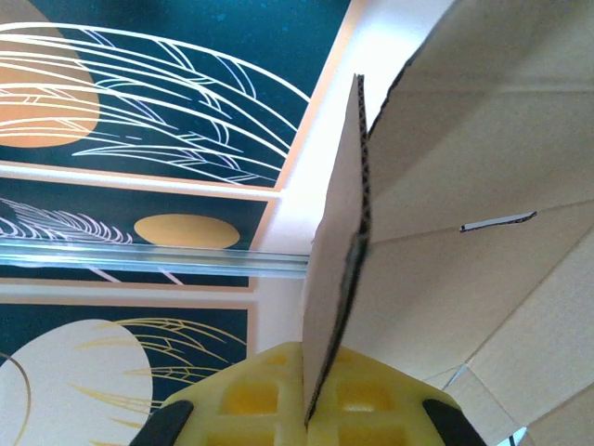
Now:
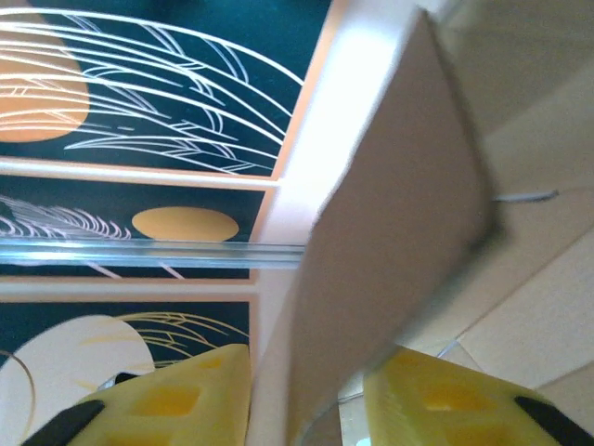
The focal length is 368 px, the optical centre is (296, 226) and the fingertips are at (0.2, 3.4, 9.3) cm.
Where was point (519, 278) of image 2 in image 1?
[519, 297]
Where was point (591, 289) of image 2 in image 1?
[586, 303]
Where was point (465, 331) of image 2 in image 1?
[473, 354]
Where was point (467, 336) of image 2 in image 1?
[475, 360]
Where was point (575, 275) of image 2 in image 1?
[569, 290]
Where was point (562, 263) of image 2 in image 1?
[557, 278]
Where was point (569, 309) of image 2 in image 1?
[568, 326]
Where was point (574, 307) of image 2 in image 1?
[573, 323]
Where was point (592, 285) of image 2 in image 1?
[586, 300]
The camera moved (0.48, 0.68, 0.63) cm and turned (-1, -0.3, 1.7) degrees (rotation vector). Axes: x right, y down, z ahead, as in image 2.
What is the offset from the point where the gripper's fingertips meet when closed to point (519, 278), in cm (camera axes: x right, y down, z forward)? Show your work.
Same point in image 1: (519, 297)
Lens distortion: small
With the camera's turn undone = (519, 297) rotated by (1, 0.3, -1.7) degrees = (523, 284)
Parallax in y = 284 - 278 = 6 px, too small to triangulate
Estimated depth ≈ 23.4 cm
Right of the camera = (x - centre x) · depth / focal length = (519 - 296) · 23.4 / 368 = 14.2 cm
Down from the camera = (y - centre y) · depth / focal length = (278 - 226) · 23.4 / 368 = 3.3 cm
From the fingertips = (right, down, depth) - fingertips = (14.2, 3.3, 23.4) - (0.2, 3.4, 9.3) = (14.0, -0.1, 14.1) cm
Would closing now pinch that exact spot? no
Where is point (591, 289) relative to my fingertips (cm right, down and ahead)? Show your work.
Same point in image 1: (586, 303)
Lens distortion: too large to triangulate
Estimated depth ≈ 18.9 cm
Right of the camera ≈ 15.4 cm
Down from the camera ≈ 3.3 cm
From the fingertips = (right, down, depth) - fingertips = (15.4, 3.3, 18.9) - (0.2, 3.4, 9.3) = (15.2, -0.1, 9.6) cm
Would closing now pinch that exact spot? no
